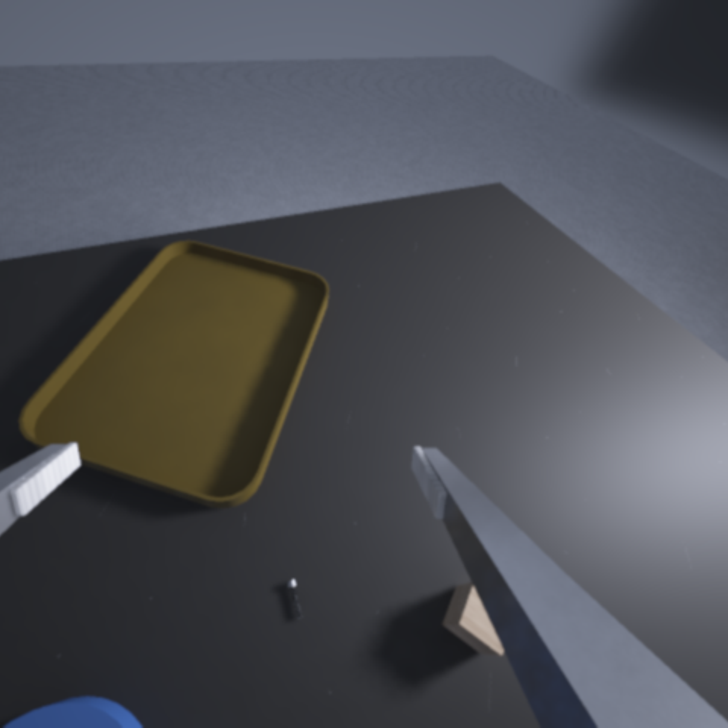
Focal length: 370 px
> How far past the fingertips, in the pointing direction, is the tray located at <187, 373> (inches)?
9.8 in.
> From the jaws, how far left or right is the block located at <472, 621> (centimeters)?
12.9 cm to the right.
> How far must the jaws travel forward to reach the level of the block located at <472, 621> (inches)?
3.2 in.
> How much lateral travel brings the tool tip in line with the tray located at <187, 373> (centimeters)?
10.4 cm to the left.
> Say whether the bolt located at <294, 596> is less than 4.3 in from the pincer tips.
Nope.
